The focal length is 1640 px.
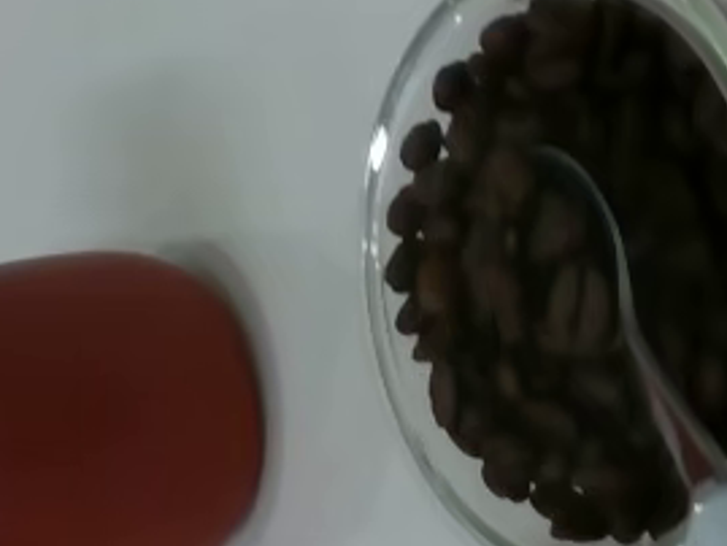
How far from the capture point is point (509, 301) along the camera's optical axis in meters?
0.239

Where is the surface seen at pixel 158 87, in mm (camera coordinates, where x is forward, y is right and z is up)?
(471, -59, 54)

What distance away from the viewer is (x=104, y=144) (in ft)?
1.650

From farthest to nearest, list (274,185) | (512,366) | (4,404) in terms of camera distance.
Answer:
1. (274,185)
2. (4,404)
3. (512,366)

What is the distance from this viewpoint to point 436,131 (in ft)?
0.809

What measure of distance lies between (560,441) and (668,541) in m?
0.026

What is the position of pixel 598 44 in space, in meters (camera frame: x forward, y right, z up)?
(0.224, 0.031, 0.030)

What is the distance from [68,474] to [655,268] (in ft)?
0.700

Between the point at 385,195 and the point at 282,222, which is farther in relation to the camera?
the point at 282,222

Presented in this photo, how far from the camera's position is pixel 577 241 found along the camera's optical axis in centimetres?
23.0

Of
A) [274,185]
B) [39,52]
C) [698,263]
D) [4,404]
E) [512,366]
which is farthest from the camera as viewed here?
[39,52]

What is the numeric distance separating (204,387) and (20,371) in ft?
0.164

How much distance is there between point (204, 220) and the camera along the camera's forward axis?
455 millimetres

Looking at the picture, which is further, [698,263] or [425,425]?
[425,425]

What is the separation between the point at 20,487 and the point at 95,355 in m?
0.039

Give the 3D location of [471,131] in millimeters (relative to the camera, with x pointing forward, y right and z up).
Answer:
(240, 15, 20)

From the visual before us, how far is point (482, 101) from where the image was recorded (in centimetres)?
23.8

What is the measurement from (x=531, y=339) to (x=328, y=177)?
17.2 centimetres

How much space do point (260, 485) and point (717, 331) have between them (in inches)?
9.44

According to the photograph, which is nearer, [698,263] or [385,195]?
[698,263]

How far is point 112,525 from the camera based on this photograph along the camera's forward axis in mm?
410

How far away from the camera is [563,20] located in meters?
0.227

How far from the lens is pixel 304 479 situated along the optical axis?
1.381 ft
